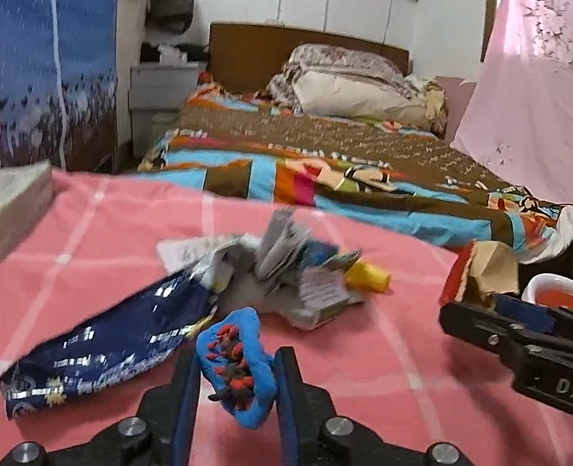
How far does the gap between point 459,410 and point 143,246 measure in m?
0.23

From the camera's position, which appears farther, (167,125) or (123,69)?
(167,125)

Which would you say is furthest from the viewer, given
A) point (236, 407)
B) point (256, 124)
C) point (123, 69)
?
point (123, 69)

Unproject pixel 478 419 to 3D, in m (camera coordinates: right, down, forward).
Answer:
(0.109, 0.095, 0.151)

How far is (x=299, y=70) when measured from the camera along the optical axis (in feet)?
6.09

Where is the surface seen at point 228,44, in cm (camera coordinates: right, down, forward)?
(-33.9, -127.5, 211.1)

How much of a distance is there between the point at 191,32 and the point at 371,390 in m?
2.55

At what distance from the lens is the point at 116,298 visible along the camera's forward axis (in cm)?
18.7

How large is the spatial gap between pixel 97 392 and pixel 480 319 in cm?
18.8

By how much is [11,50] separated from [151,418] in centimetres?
100.2

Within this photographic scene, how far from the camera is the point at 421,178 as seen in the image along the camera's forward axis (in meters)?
1.00

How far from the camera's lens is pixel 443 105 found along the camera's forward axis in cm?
193.7

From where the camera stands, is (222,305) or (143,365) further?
(222,305)

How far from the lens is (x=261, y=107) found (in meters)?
1.81

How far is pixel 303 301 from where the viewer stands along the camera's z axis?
17.5 cm

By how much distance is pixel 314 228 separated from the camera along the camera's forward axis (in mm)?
302

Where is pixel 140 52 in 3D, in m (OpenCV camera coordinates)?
(-0.881, -1.198, 1.930)

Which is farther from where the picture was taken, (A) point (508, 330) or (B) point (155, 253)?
(B) point (155, 253)

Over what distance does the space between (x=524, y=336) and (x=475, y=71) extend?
6.656 feet

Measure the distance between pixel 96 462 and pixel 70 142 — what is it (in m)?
1.28

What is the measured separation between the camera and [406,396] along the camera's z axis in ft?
0.51

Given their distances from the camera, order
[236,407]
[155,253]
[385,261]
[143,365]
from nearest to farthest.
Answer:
[236,407] → [143,365] → [155,253] → [385,261]

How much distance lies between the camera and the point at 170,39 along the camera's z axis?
211.9cm
